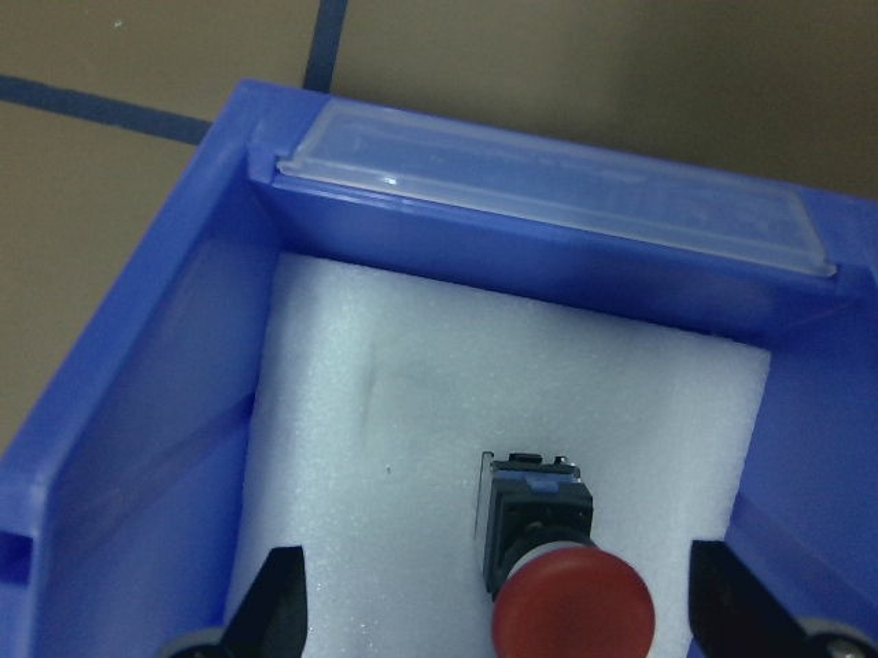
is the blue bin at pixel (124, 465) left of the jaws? Yes
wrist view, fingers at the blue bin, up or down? up
